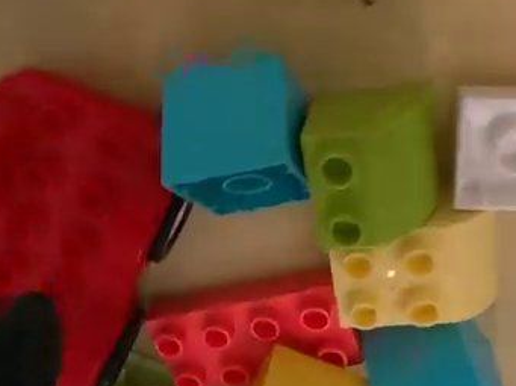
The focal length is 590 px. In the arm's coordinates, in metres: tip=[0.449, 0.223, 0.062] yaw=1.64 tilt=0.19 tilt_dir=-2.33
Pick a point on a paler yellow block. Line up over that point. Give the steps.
Paler yellow block: pixel (435, 276)
Going straight down, the gripper lands at: (369, 193)
Offset right in the image ≈ 0.016 m
Offset up in the image ≈ -0.029 m
Image right, in the arm's axes = (cos(yaw), sin(yaw)) = (cos(1.64), sin(1.64)) = (-0.069, 0.998)
Image up, in the arm's axes = (-sin(yaw), cos(yaw)) = (-0.998, -0.069)
Move = offset right × image right + offset up × image up = 0.016 × (-0.069, 0.998) + (-0.029) × (-0.998, -0.069) = (0.028, 0.018) m
Goal = tip + move = (0.449, 0.223) + (0.028, 0.018) = (0.477, 0.241) m
Length of the move = √(0.028² + 0.018²) = 0.033 m
Lined up already (within 0.02 m)? 0.033 ≥ 0.02, so no
